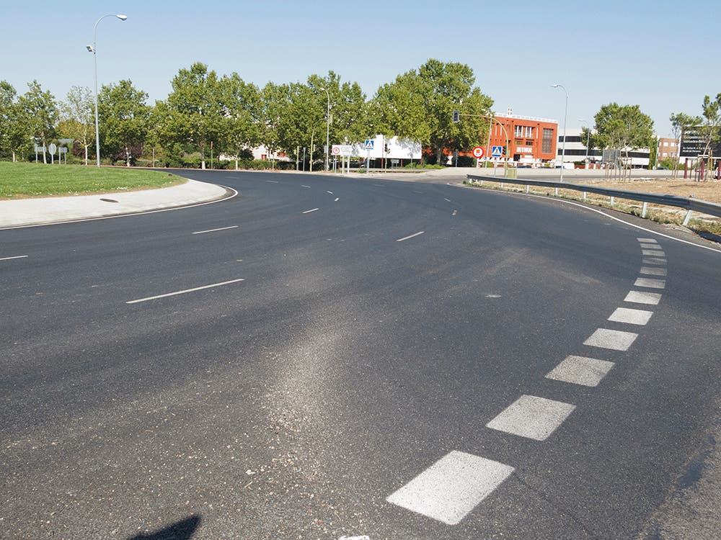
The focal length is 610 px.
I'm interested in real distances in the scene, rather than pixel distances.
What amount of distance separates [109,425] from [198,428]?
0.62 m

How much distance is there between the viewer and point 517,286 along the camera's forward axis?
923cm

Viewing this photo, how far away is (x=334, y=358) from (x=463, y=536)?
2.85 metres

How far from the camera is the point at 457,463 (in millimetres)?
3752

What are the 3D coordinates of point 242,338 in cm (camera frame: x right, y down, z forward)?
(-122, 70, 630)

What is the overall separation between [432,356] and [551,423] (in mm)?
1638

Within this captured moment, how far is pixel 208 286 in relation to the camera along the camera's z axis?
8.82m

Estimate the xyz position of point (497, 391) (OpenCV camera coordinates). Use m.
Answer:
(1.11, 0.98, 4.95)

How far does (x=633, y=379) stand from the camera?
17.4 ft

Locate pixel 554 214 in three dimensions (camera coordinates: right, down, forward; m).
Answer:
(7.22, -2.08, 22.70)

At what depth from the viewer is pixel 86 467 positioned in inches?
143

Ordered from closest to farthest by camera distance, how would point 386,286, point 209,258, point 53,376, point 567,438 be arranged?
point 567,438 < point 53,376 < point 386,286 < point 209,258

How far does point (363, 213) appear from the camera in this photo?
68.8 feet

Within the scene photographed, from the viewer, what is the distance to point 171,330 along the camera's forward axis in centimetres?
650

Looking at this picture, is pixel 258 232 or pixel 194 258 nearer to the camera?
pixel 194 258

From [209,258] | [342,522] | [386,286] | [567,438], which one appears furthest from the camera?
[209,258]

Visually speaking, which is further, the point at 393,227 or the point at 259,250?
the point at 393,227

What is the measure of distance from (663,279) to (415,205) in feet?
51.3

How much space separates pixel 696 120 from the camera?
2571 inches

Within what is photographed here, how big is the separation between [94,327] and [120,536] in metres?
4.04

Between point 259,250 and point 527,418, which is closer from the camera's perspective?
point 527,418

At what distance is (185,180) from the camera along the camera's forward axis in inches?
1452

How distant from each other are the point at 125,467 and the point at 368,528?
5.06ft
